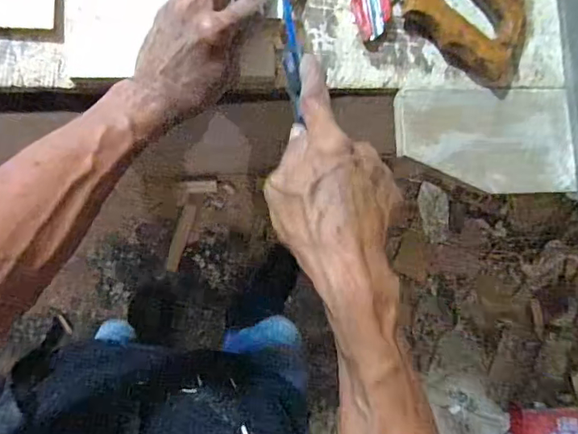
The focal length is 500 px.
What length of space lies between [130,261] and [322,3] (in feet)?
3.052

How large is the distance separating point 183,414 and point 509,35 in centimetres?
44.6

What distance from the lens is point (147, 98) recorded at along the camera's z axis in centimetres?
35.0

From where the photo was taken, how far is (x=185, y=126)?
119.3cm

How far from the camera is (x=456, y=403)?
1.396m

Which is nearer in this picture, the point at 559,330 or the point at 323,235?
the point at 323,235

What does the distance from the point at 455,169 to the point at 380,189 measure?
187 mm

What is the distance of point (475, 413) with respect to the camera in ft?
4.652

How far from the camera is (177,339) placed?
1232mm

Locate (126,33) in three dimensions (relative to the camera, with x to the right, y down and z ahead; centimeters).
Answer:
(-13.6, -15.3, 39.3)

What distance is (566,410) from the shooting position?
1.327 meters

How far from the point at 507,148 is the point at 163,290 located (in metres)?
0.936

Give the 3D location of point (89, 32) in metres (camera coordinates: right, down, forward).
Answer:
(-0.166, -0.153, 0.388)

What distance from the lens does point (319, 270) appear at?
0.991ft

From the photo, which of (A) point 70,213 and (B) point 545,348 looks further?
(B) point 545,348

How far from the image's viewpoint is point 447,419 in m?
1.401

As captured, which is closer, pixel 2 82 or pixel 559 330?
pixel 2 82

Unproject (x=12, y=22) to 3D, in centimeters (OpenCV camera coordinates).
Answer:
(-23.2, -16.3, 38.5)

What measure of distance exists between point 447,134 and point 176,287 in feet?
2.981

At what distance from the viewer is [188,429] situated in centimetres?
39.5

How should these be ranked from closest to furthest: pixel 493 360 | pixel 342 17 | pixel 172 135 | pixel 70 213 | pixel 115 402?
1. pixel 70 213
2. pixel 115 402
3. pixel 342 17
4. pixel 172 135
5. pixel 493 360

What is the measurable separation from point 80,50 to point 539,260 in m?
1.387

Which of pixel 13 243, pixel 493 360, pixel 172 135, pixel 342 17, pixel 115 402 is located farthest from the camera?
pixel 493 360
